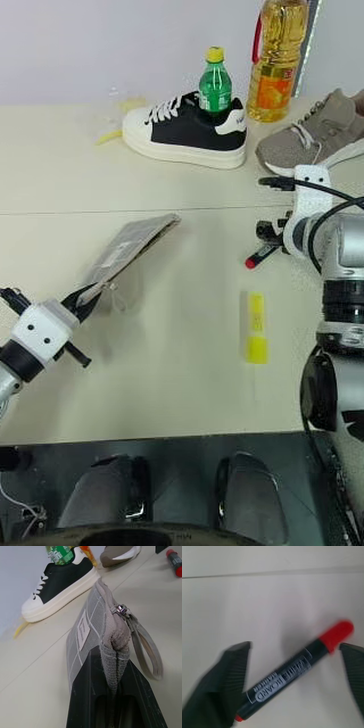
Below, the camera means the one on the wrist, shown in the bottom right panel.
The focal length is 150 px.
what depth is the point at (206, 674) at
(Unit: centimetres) The camera is 6.9 centimetres from the point at (206, 674).
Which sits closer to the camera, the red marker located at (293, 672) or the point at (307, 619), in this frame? That's the red marker located at (293, 672).
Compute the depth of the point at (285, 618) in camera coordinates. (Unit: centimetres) Somewhere near 14.3 centimetres.
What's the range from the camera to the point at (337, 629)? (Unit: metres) Close to 0.120 metres.
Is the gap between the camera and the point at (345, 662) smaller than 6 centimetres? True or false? false
